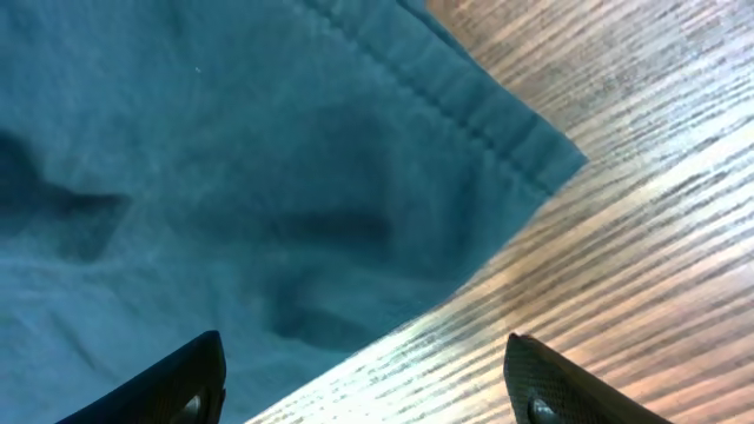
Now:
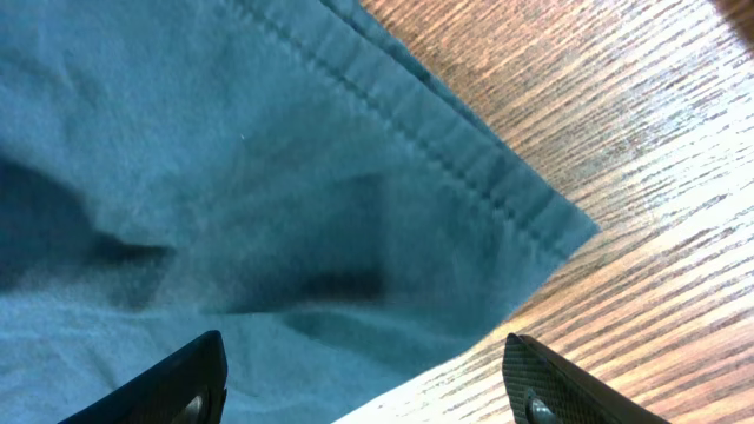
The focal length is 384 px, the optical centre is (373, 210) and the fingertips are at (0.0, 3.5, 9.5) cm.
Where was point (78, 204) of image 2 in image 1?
[23, 153]
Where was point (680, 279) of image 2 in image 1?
[667, 229]
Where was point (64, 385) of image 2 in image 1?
[28, 351]
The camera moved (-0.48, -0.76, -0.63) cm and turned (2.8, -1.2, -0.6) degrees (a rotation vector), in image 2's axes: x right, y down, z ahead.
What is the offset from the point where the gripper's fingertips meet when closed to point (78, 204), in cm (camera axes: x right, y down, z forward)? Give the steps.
In image 1: (23, 153)
Lens distortion: small
Without the rotation = (23, 153) rotated by (-2.8, 1.2, 0.6) degrees = (40, 169)
Disparity in x = 40 - 78 = -38 px
Pixels from centre = 40 - 373 = -333 px
Depth = (focal length * move right - pixels from centre * move ahead) / disparity = (384 * (-0.48) - (-333) * (-0.63)) / (-38) = (-184.32 - 209.79) / (-38) = -394.11 / (-38) = 10.4 cm
Right of the camera = (x - centre x) * depth / focal length = (78 - 373) * 10.4 / 384 = -8.0 cm
Down from the camera = (y - centre y) * depth / focal length = (204 - 210) * 10.4 / 384 = -0.2 cm
Offset = (right, down, depth) - fingertips = (-8.0, -0.2, 10.4) - (0.0, 3.5, 9.5) = (-8.0, -3.7, 0.9) cm
Between the fingers? no
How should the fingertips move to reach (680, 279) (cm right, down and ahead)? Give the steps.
In image 1: (667, 229)
Lens distortion: small
Without the rotation = (667, 229) rotated by (-2.8, 1.2, 0.6) degrees = (681, 252)
Disparity in y = 252 - 279 = -27 px
Pixels from centre = 252 - 210 = 42 px
Depth = (focal length * move down - pixels from centre * move ahead) / disparity = (384 * (-0.76) - 42 * (-0.63)) / (-27) = (-291.84 - (-26.46)) / (-27) = -265.38 / (-27) = 9.8 cm
Right of the camera = (x - centre x) * depth / focal length = (680 - 373) * 9.8 / 384 = 7.8 cm
Down from the camera = (y - centre y) * depth / focal length = (279 - 210) * 9.8 / 384 = 1.8 cm
Offset = (right, down, depth) - fingertips = (7.8, 1.8, 9.8) - (0.0, 3.5, 9.5) = (7.8, -1.7, 0.3) cm
Between the fingers? no
